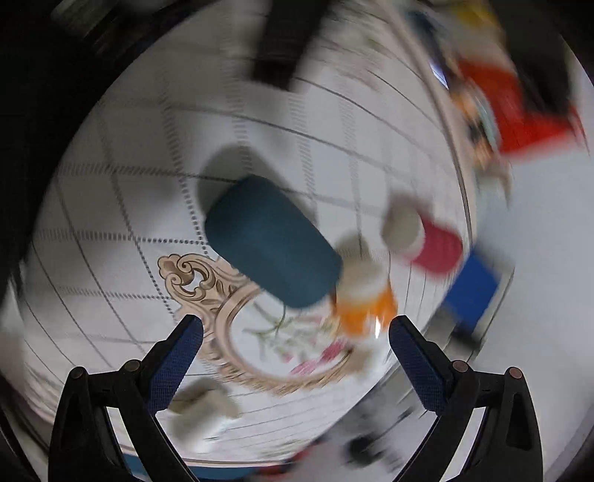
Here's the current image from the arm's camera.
camera range to point column 247, row 69 (m) ... 0.162
more distant of point column 125, row 125 / point column 319, row 67 ... point column 319, row 67
point column 327, row 184 depth value (m) ... 0.246
nearest to cam (point column 162, row 164|point column 472, row 202) ... point column 162, row 164
point column 408, row 415 range from camera (m) ... 1.458
